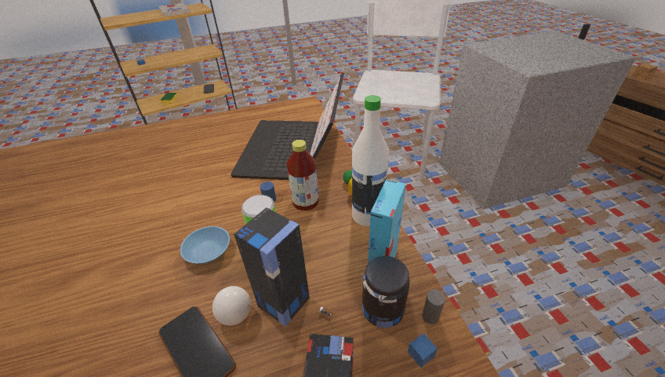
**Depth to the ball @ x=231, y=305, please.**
Along the camera's viewing axis, the ball @ x=231, y=305 is 57.3cm out.

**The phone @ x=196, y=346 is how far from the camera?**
The distance between the camera and the phone @ x=196, y=346 comes out to 57.5cm.

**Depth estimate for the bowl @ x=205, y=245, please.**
The estimated depth of the bowl @ x=205, y=245 from the camera is 75.4cm.

